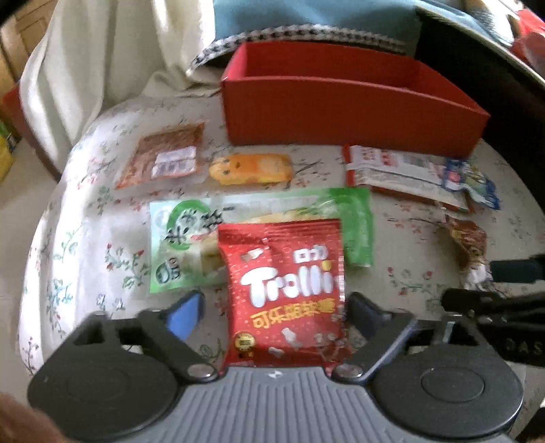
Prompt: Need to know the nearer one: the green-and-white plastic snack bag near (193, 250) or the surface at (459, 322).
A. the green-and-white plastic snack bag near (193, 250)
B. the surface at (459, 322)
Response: B

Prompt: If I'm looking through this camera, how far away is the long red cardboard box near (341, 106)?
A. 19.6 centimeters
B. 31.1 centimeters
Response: A

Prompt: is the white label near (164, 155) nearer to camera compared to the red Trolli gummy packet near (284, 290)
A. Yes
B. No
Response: B

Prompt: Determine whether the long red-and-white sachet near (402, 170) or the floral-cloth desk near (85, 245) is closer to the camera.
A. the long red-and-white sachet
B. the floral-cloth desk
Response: B

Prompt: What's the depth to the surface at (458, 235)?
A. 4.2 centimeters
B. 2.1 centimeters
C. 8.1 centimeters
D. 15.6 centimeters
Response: D

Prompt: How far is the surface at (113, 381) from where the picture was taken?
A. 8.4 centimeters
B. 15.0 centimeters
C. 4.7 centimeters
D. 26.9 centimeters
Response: C

